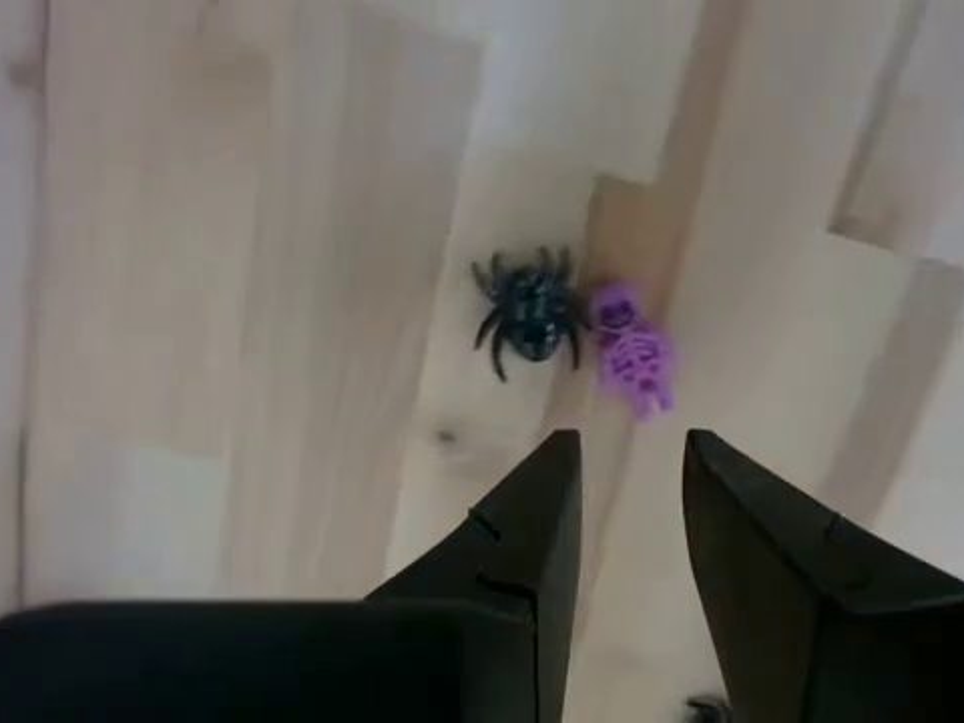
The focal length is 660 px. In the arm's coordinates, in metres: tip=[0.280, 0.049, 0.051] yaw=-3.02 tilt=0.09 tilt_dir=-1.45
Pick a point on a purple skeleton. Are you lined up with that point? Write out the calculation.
Purple skeleton: pixel (637, 352)
Where the gripper would land: (624, 375)
Error right in the image: about 0.003 m
Error up in the image: about 0.006 m
Image right, in the arm's axes = (cos(yaw), sin(yaw)) = (cos(-3.02), sin(-3.02)) = (-0.993, -0.121)
Image up, in the arm's axes = (-sin(yaw), cos(yaw)) = (0.121, -0.993)
Move = error right * image right + error up * image up = 0.003 * (-0.993, -0.121) + 0.006 * (0.121, -0.993) = (-0.002, -0.006) m
New position = tip + move = (0.280, 0.049) + (-0.002, -0.006) = (0.278, 0.043) m
Length of the move = sqrt((-0.002)^2 + (-0.006)^2) = 0.006 m
Lined up (within 0.02 m)? 0.006 < 0.02, so yes
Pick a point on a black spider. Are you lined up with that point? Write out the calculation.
Black spider: pixel (529, 312)
Where the gripper would land: (624, 375)
Error right in the image: about -0.023 m
Error up in the image: about 0.016 m
Image right, in the arm's axes = (cos(yaw), sin(yaw)) = (cos(-3.02), sin(-3.02)) = (-0.993, -0.121)
Image up, in the arm's axes = (-sin(yaw), cos(yaw)) = (0.121, -0.993)
Move = error right * image right + error up * image up = -0.023 * (-0.993, -0.121) + 0.016 * (0.121, -0.993) = (0.025, -0.013) m
New position = tip + move = (0.280, 0.049) + (0.025, -0.013) = (0.305, 0.036) m
Length of the move = sqrt(0.025^2 + (-0.013)^2) = 0.028 m
Lined up (within 0.02 m)? 0.028 >= 0.02, so no
